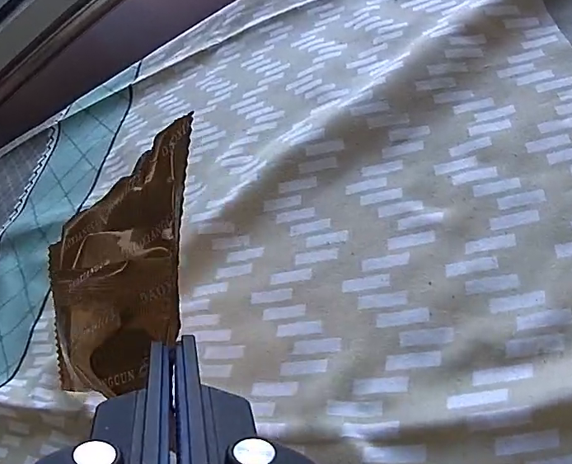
**Question:** the camera and the tabletop @ 410,238 less than 13 inches apart?
**Answer:** yes

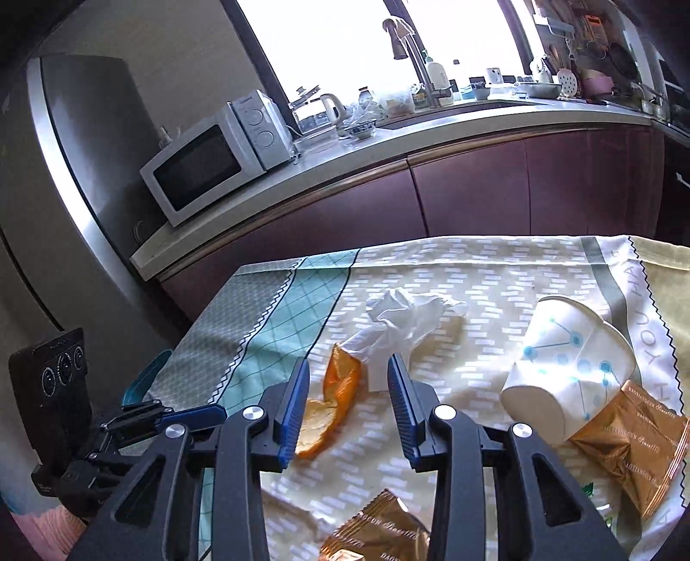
**Question:** the camera and the spot at 314,505 less than 11 inches apart?
**Answer:** yes

